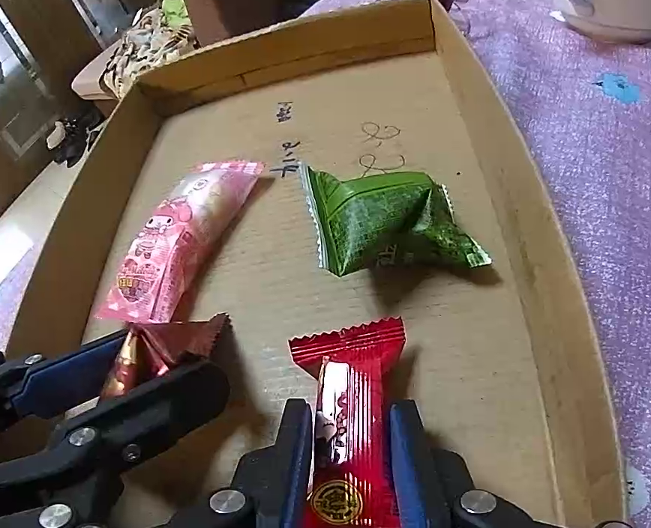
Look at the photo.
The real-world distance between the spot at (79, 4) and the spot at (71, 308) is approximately three hundred sixteen centimetres.
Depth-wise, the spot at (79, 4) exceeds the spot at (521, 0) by two hundred seven centimetres.
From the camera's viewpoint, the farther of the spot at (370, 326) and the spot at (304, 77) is the spot at (304, 77).
